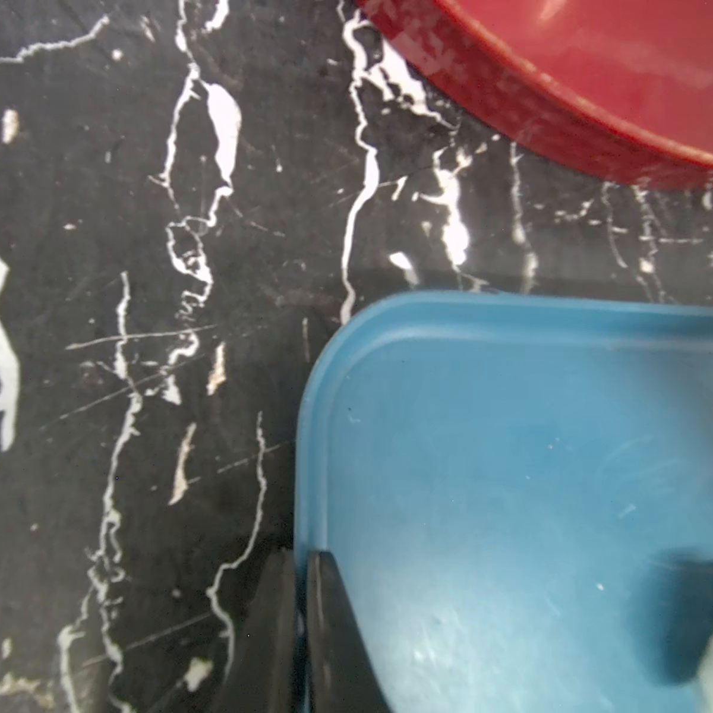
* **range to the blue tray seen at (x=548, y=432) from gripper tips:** 0.075 metres
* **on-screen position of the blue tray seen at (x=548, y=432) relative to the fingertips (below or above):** above
